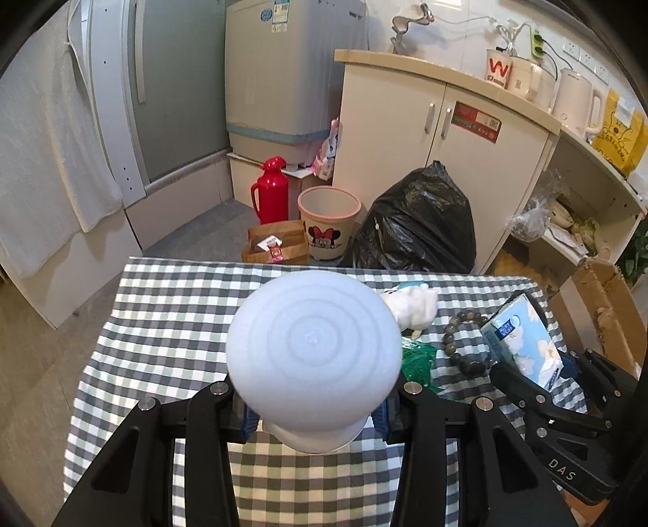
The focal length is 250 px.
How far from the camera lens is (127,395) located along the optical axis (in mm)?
156

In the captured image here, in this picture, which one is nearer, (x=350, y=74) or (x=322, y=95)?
(x=350, y=74)

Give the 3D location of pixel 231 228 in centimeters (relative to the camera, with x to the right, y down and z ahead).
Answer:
(-39.5, -23.6, 113.2)

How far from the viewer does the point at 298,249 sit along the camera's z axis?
693 mm

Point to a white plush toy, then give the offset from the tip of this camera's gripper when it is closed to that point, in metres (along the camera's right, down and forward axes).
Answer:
(417, 306), offset (0.089, -0.011, 0.071)

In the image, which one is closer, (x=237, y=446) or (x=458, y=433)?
(x=458, y=433)

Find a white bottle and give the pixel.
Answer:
(312, 349)

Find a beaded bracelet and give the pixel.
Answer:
(466, 337)

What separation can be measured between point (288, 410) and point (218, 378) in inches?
5.95

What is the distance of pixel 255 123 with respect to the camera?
86.2cm

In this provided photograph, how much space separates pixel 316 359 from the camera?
0.197 ft

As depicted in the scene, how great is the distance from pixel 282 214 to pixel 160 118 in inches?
27.44

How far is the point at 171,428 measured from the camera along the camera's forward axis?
6.3cm

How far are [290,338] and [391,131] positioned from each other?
33.08 inches

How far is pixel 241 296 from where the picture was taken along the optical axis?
23.6 cm

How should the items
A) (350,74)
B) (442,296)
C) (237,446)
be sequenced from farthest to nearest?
(350,74), (442,296), (237,446)

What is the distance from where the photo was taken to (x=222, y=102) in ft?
2.957

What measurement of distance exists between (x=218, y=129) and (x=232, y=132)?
3.79 inches

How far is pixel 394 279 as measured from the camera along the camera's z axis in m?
0.270

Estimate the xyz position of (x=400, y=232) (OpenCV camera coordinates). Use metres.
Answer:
(0.259, -0.139, 0.711)
